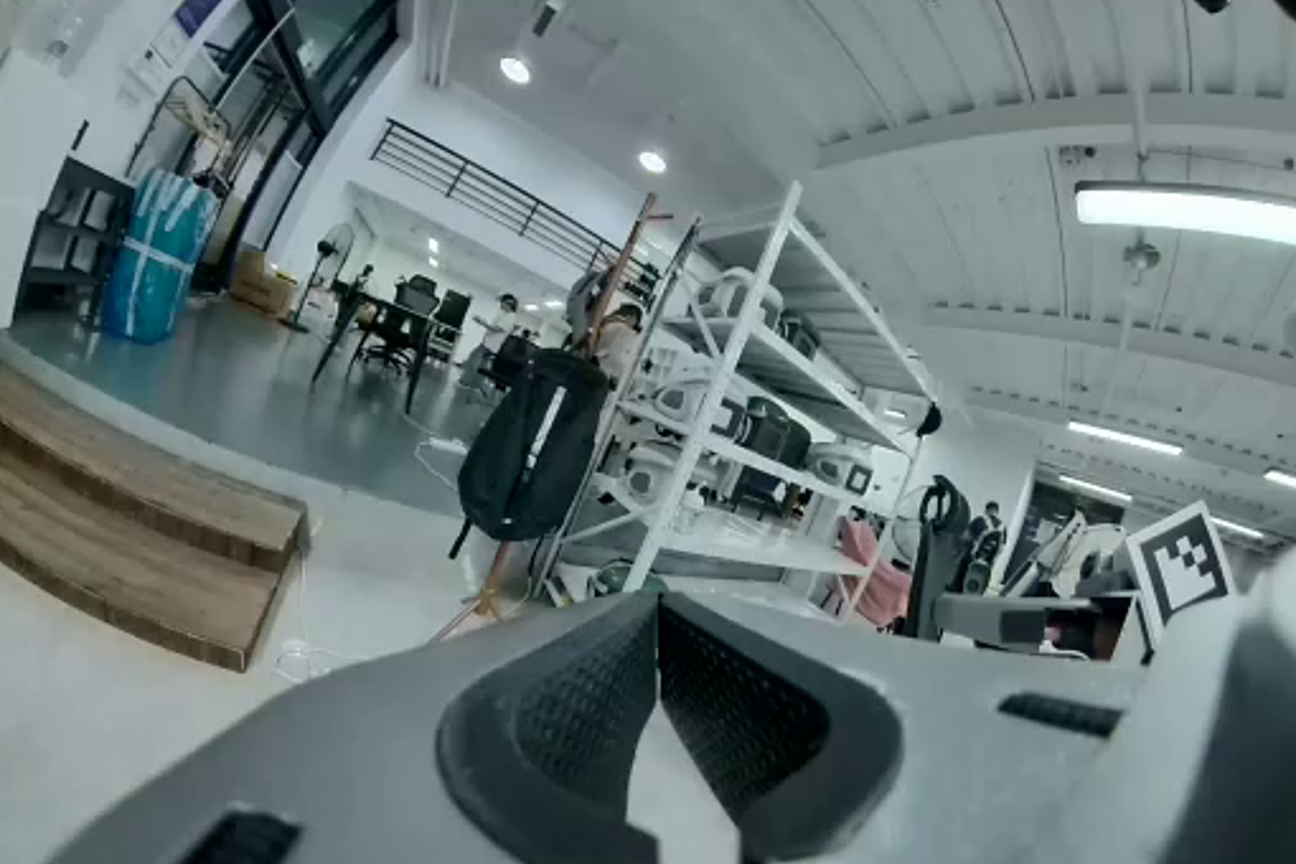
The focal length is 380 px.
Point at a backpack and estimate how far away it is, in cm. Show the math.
Pixel: (545, 420)
Endpoints: (490, 536), (579, 359)
Apparent size = sqrt((579 - 490)^2 + (536 - 359)^2) = 198 px
True size: about 57.9 cm
Distance = focal length * true size / apparent size = 380 * 57.9 / 198 = 111.1 cm
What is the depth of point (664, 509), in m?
1.21
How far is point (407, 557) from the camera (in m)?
1.38
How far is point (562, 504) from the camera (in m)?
1.08
